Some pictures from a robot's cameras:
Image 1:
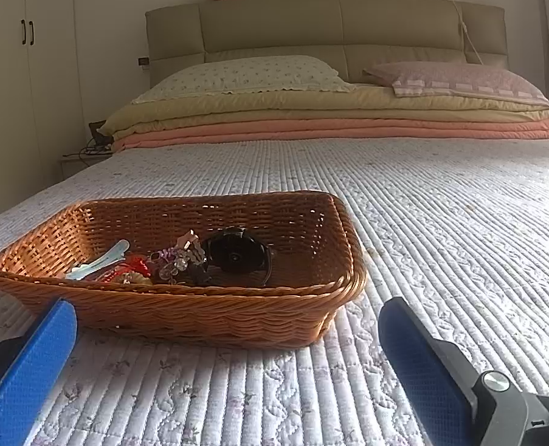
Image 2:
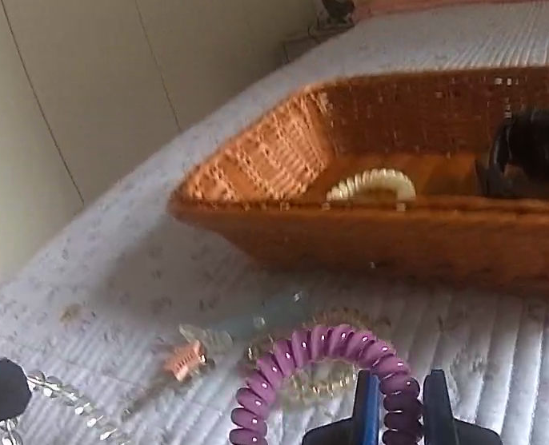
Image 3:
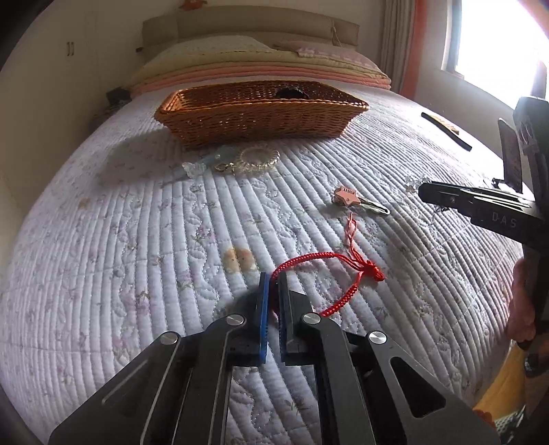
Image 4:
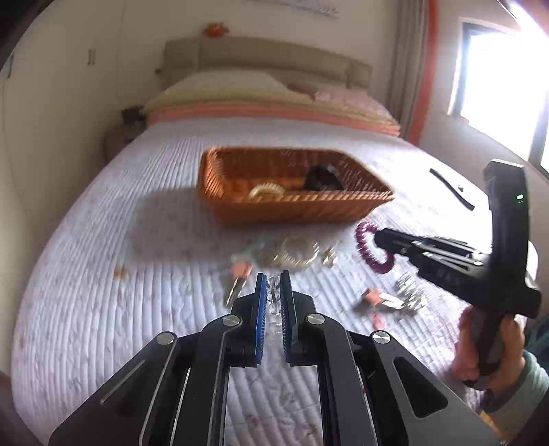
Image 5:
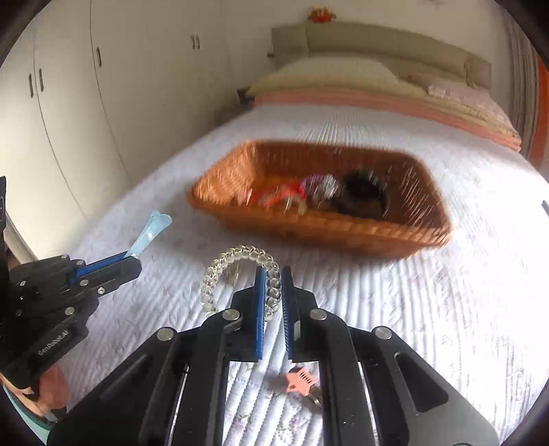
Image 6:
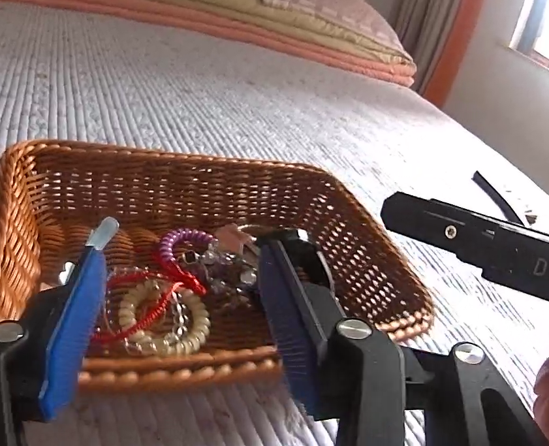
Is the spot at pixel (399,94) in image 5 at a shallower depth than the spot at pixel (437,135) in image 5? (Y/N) N
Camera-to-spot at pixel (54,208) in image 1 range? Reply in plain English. I'd estimate 0.570m.
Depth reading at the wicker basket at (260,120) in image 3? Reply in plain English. 0.228m, roughly.
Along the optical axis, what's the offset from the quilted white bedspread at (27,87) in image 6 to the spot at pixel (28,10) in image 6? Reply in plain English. 0.286m behind.
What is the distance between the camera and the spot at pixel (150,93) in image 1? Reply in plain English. It's roughly 1.181m from the lens.
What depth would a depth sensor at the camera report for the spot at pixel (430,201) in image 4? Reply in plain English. Depth: 0.445m.
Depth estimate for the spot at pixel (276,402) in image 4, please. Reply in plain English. Maybe 0.121m.
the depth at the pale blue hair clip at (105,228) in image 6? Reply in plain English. Its depth is about 0.253m.
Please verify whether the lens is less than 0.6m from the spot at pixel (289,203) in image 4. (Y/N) Y
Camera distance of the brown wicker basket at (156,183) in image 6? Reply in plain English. Roughly 0.297m from the viewpoint.
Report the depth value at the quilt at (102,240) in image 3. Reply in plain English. The camera is 0.141m from the quilt at (102,240) in image 3.
